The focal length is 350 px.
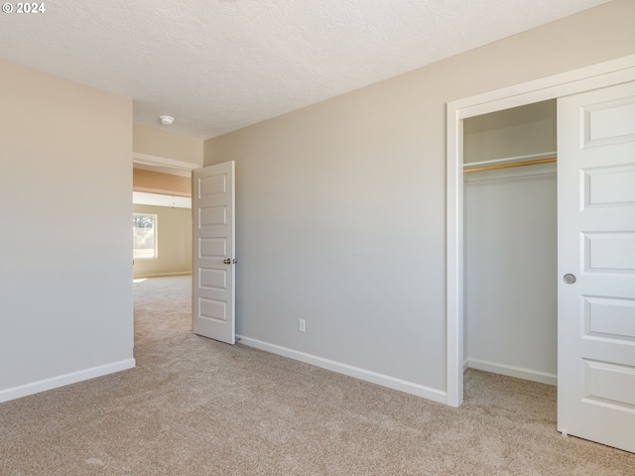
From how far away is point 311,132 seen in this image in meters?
3.43

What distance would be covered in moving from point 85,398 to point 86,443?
72 centimetres

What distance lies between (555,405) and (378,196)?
6.59 feet

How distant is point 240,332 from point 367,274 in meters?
1.94

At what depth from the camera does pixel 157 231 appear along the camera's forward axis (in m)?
11.4

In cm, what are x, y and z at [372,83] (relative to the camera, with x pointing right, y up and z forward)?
(47, 131, 296)

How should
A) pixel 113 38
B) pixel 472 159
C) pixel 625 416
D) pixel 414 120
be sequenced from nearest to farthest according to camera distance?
pixel 625 416
pixel 113 38
pixel 414 120
pixel 472 159

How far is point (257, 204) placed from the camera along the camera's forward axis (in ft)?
12.9

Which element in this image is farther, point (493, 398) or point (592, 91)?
point (493, 398)

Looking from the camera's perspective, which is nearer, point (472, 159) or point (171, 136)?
point (472, 159)

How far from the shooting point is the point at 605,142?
196cm

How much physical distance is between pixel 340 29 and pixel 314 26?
6.8 inches

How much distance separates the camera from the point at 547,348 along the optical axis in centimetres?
293

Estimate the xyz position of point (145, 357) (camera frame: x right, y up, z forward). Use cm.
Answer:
(-178, -123, 358)

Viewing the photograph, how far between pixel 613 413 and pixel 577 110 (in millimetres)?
1744

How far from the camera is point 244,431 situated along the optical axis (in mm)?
2174

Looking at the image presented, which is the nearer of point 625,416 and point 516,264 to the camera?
point 625,416

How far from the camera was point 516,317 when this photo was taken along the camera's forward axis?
309 cm

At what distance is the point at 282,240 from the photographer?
3.68 metres

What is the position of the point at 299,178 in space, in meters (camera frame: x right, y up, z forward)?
(-0.19, 0.61, 3.53)

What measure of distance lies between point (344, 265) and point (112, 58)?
7.94ft

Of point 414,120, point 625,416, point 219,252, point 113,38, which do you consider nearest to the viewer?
point 625,416

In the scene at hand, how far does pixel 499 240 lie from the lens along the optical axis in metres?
3.16
